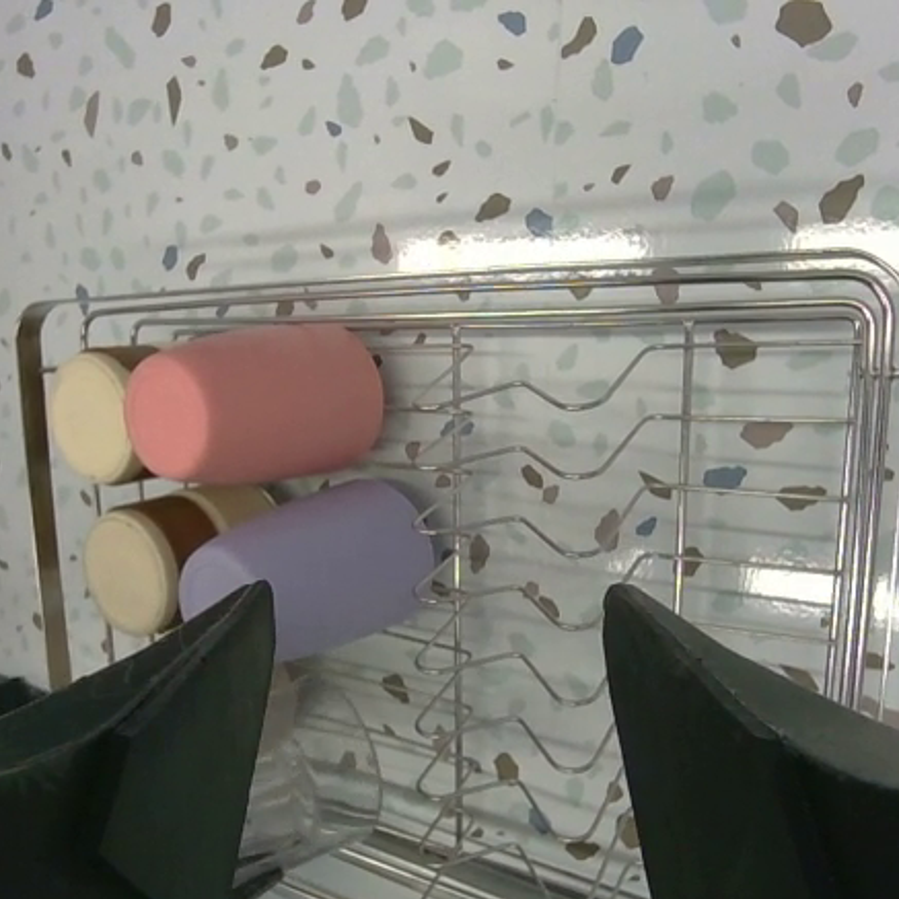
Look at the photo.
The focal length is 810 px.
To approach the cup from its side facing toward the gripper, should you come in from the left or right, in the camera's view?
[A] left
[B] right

[B] right

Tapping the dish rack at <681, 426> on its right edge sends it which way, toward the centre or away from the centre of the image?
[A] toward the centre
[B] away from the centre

[A] toward the centre

